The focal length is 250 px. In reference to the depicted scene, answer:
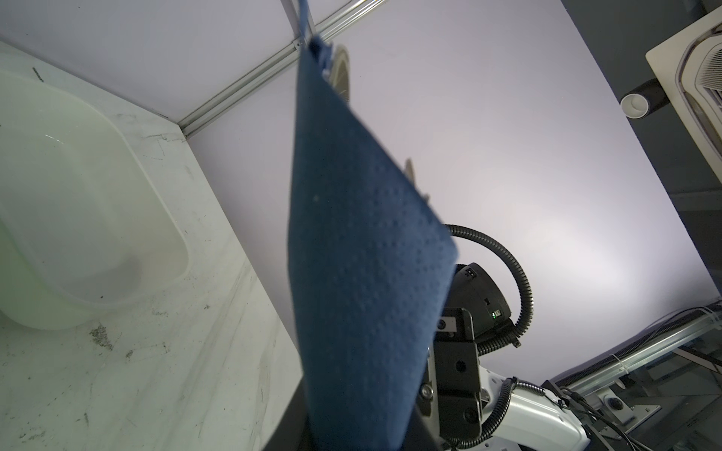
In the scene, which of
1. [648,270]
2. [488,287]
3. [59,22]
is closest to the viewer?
[488,287]

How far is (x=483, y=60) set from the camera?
624 millimetres

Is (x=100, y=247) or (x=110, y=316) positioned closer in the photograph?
(x=110, y=316)

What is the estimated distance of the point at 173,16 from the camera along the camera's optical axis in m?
0.443

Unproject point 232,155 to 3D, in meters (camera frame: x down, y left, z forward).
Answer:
(-0.168, 0.327, 0.687)

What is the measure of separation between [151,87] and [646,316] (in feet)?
4.045

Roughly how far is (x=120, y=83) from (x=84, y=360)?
0.487 meters

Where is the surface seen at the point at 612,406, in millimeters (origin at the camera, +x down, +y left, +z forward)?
(392, -586, 576)

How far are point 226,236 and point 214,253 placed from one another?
7.6 centimetres

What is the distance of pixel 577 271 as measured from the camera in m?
0.625

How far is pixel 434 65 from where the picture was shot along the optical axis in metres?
0.634

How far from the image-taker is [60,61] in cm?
40.0

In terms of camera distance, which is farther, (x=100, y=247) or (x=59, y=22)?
(x=59, y=22)

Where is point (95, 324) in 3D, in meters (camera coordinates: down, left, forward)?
(0.102, 0.274, 0.269)

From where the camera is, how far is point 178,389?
0.314m

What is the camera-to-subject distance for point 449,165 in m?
0.643

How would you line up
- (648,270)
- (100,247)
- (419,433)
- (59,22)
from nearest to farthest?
(419,433)
(100,247)
(59,22)
(648,270)

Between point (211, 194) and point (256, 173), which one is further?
point (256, 173)

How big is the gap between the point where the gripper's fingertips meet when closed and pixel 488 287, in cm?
17.7

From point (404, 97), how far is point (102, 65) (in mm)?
602

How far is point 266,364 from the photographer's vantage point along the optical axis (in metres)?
0.482

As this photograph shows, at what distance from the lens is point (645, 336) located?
0.605m

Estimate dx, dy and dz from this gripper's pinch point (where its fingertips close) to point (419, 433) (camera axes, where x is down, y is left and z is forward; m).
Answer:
(-0.004, -0.016, -0.034)

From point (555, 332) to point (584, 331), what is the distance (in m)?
0.068

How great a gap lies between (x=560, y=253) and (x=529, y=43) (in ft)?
1.585

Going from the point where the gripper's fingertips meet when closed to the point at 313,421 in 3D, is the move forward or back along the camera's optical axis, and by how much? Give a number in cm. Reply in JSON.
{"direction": "back", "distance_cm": 3.5}

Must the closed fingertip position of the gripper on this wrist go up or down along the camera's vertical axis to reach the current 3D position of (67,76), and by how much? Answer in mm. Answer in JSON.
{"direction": "up", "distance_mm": 263}
